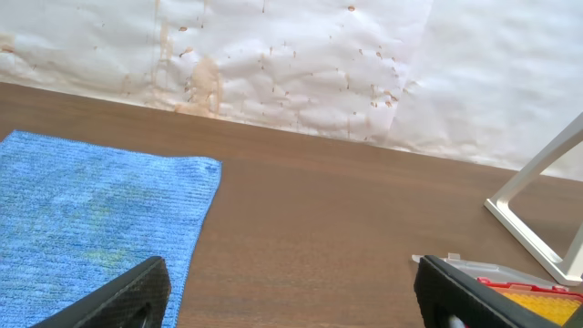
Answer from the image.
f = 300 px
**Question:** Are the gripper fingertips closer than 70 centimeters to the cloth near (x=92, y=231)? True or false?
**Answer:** True

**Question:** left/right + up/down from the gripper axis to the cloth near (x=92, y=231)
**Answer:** 20.7 centimeters to the left, 12.0 centimeters down

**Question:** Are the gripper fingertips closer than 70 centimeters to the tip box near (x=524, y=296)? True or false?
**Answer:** True

